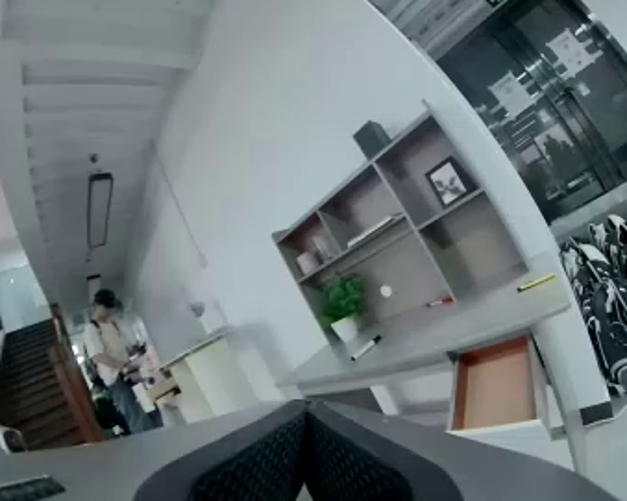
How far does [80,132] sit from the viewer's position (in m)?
1.746

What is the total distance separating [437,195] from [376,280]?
0.448 meters

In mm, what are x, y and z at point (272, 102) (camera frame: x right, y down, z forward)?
(-205, -753, 1318)

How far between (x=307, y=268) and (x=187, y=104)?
156.9 cm

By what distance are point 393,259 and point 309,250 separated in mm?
428

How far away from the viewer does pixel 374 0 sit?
1.547 meters

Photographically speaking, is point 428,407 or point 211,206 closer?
point 428,407

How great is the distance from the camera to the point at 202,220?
201.5cm

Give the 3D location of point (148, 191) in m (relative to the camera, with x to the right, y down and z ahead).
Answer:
(-1.708, -0.622, 2.623)

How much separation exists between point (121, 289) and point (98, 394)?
2.997 meters

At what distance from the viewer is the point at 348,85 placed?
1.044 metres

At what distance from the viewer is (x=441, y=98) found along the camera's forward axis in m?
0.842

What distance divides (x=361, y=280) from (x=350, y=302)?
12.9 cm

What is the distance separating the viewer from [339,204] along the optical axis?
1.184 m

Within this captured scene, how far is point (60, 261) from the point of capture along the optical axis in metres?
2.867

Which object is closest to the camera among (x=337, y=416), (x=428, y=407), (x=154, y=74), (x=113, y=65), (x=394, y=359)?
(x=337, y=416)

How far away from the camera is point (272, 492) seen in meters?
0.079

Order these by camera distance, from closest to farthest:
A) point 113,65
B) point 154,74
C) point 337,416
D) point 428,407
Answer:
point 337,416, point 428,407, point 113,65, point 154,74

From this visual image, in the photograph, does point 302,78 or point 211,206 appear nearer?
point 302,78

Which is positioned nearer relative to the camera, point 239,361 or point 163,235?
point 239,361

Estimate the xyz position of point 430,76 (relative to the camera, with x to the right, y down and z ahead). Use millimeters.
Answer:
(403, -603, 840)

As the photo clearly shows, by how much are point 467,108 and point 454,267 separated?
1.825 feet

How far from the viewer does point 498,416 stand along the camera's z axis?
473 mm
